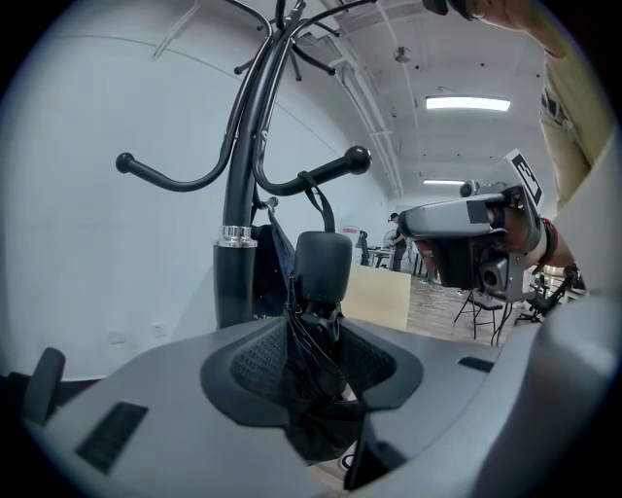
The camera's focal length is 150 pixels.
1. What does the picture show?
A fisheye view of a white-walled room with a black coat stand holding a strap on one hook, a gripper-like device at the right, and a person in the background.
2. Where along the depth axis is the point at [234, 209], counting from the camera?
0.150 m
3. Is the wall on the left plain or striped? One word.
Plain
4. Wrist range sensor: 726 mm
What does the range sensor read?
726 mm
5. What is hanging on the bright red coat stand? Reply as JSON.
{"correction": "The coat stand is black, not bright red", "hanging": "a black strap and some dark items"}
